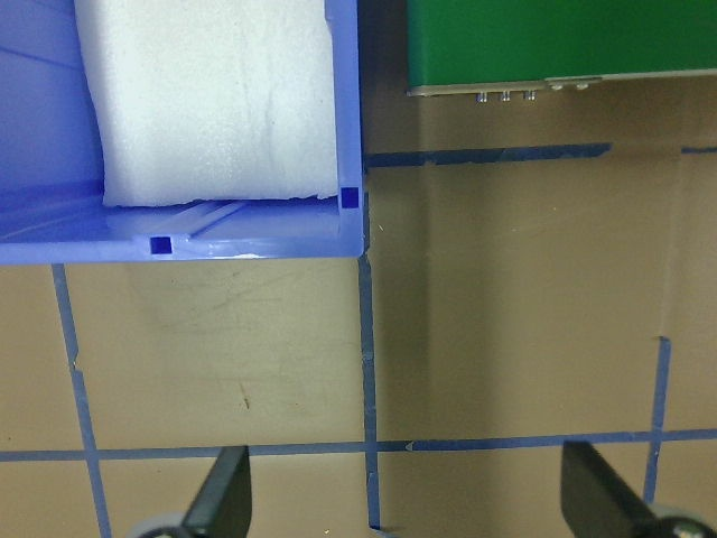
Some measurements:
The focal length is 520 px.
Which vertical adjustment, up or down in the camera picture, aims the jaws straight at the blue bin at pixel <56, 221>? Return JSON.
Answer:
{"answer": "up"}
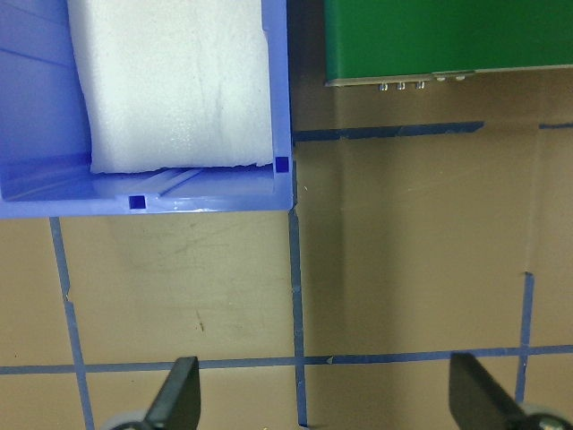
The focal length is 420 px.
Which vertical adjustment, up or down in the camera picture, aims the jaws straight at the blue bin at pixel <47, 179>? Return JSON.
Answer:
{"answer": "up"}
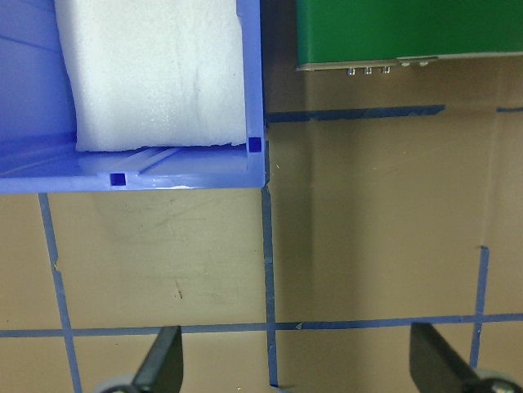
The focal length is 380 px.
Which vertical adjustment, up or down in the camera picture, aims the jaws straight at the blue bin at pixel <41, 161>? Return JSON.
Answer:
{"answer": "up"}
